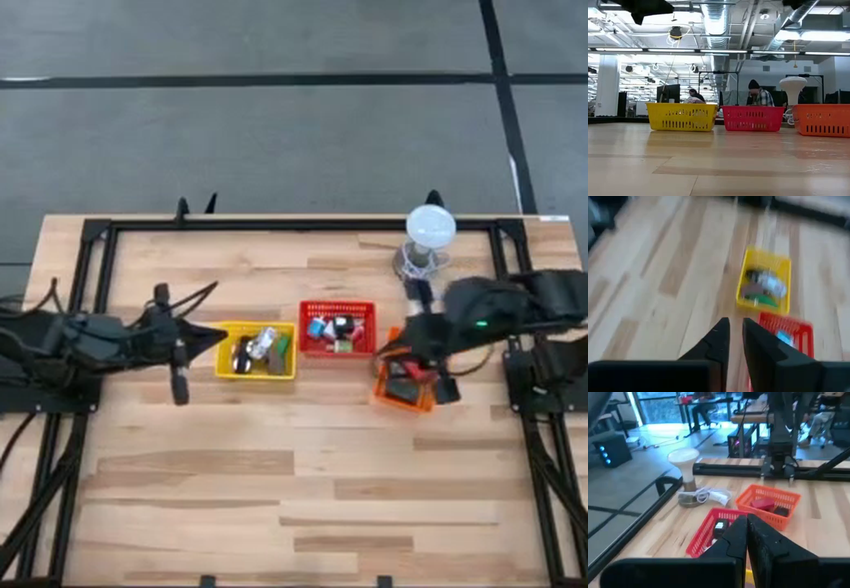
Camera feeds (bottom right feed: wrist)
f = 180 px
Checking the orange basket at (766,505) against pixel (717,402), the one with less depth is the orange basket at (766,505).
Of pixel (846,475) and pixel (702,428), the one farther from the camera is pixel (702,428).
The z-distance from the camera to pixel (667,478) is 68.8cm.
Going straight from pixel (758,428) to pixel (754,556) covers 304.7cm.
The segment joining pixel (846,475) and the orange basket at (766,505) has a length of 34.5cm.
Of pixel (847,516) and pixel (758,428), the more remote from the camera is pixel (758,428).
